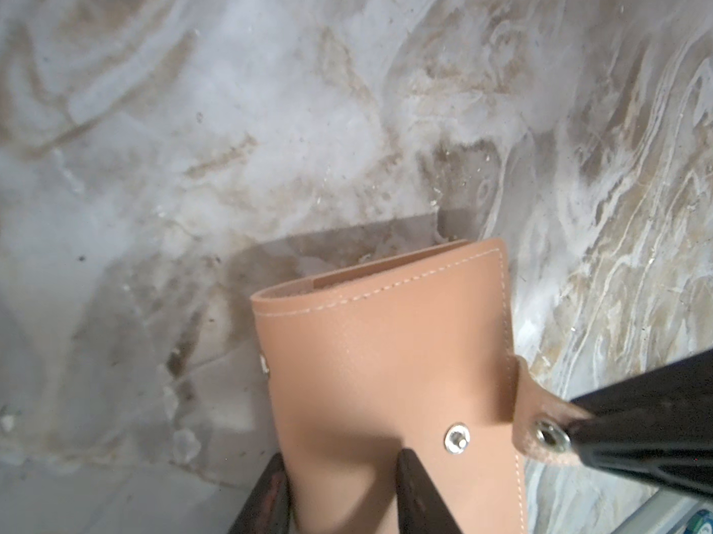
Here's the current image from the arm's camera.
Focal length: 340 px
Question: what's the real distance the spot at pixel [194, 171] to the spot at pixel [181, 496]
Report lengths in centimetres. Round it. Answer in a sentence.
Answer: The 3D distance between the spot at pixel [194, 171] and the spot at pixel [181, 496] comes to 8 centimetres.

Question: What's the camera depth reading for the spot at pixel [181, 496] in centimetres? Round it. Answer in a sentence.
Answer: In camera coordinates, the spot at pixel [181, 496] has a depth of 8 centimetres.

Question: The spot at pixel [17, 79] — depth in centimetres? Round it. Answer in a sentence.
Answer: The depth at the spot at pixel [17, 79] is 7 centimetres.

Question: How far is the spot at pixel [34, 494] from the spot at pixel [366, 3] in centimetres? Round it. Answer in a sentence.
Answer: Measured point to point, the spot at pixel [34, 494] and the spot at pixel [366, 3] are 14 centimetres apart.

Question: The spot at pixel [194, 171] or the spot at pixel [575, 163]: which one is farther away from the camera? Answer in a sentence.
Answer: Comparing the spot at pixel [575, 163] and the spot at pixel [194, 171], the more distant object is the spot at pixel [575, 163].

